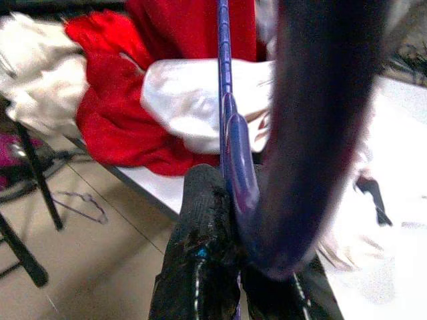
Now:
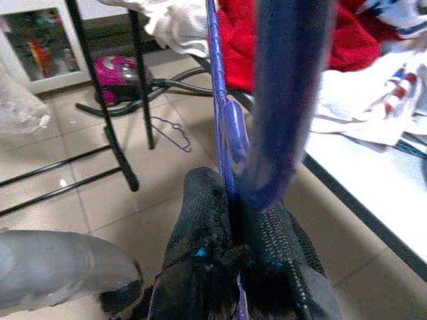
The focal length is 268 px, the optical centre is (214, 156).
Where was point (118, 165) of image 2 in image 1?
[16, 261]
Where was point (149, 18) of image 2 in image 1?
[10, 102]
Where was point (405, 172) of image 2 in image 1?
hidden
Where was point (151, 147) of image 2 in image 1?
[58, 228]
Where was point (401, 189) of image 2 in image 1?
hidden
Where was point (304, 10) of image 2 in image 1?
on the gripper
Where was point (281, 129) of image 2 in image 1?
on the gripper
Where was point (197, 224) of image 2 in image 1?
on the gripper
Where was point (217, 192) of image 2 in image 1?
on the gripper
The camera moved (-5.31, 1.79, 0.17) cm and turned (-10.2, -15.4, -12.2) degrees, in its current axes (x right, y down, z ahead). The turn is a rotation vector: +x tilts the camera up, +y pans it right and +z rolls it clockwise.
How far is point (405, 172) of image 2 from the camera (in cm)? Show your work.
Match in image 1: hidden, so can't triangulate
Depth: about 25.6 cm
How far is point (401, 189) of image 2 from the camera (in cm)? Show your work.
Match in image 1: hidden, so can't triangulate
Depth: about 24.3 cm
